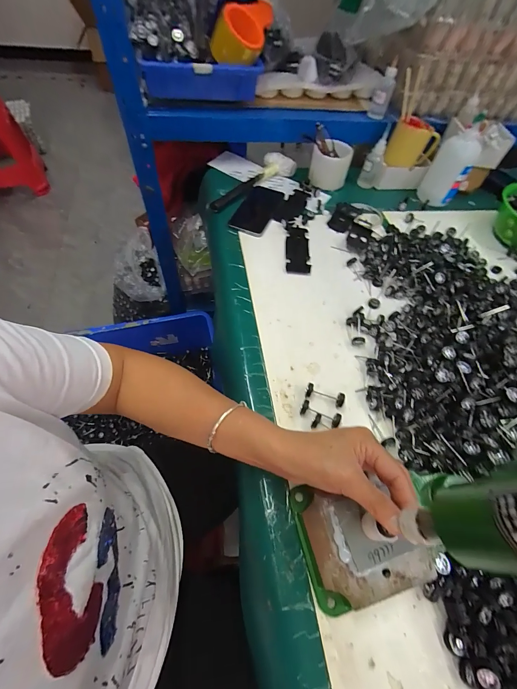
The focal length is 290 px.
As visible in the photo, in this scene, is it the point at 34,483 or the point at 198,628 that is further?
the point at 198,628

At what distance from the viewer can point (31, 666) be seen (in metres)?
0.16

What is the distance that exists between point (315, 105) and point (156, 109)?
14.80 inches

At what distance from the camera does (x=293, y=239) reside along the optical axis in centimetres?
57.9

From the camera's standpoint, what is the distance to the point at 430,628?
290 mm

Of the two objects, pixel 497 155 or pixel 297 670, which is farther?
pixel 497 155

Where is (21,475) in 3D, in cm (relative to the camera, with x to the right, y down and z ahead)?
(-15.9, 8.8, 19.5)

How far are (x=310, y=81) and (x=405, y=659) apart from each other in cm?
101.0

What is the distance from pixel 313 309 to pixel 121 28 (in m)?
0.58

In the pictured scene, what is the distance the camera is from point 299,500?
0.34m

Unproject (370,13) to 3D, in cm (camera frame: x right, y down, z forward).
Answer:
(23.1, -68.0, 59.6)

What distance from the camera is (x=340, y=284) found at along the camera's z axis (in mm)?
532

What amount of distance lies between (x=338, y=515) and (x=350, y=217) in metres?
0.56

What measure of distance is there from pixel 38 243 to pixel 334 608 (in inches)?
83.83

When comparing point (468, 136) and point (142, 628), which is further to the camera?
point (468, 136)

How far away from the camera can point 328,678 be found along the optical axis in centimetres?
26.4

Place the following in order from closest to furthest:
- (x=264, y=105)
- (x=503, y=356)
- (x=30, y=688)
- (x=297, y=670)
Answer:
(x=30, y=688) < (x=297, y=670) < (x=503, y=356) < (x=264, y=105)

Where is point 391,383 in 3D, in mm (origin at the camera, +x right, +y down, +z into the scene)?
(193, 57, 422)

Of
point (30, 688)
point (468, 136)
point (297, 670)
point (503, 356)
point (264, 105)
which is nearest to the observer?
point (30, 688)

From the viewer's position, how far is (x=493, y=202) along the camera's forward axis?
2.429ft

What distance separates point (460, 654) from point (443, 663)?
1.8 cm

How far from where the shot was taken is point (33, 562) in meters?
0.18

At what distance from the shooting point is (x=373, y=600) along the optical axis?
272 millimetres
